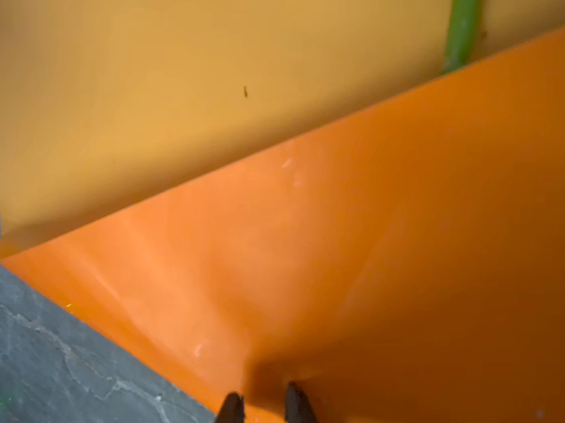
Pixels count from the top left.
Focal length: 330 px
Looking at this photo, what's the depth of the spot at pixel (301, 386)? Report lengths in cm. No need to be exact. 9 centimeters
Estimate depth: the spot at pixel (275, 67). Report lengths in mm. 87 millimeters
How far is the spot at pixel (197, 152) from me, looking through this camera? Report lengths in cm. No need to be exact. 10 centimeters
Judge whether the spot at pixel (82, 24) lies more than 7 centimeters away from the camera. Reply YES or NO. YES
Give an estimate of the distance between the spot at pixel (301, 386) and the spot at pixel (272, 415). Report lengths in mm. 17 millimeters
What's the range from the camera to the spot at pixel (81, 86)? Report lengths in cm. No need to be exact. 11 centimeters
